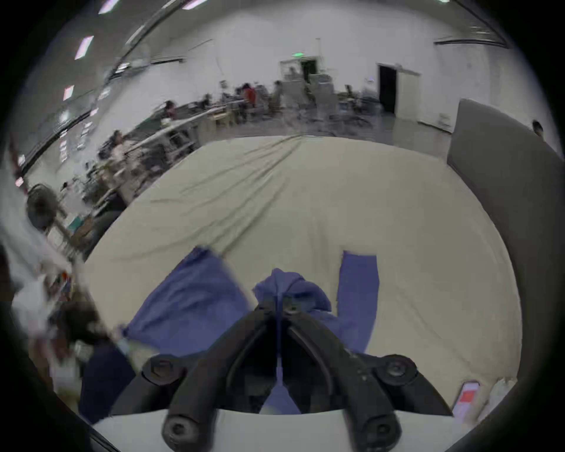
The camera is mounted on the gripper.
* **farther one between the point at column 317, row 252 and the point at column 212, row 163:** point at column 212, row 163
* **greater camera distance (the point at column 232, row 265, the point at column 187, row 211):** point at column 187, row 211
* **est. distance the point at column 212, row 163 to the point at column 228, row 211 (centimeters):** 56
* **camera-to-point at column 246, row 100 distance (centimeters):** 378
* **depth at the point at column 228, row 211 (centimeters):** 57
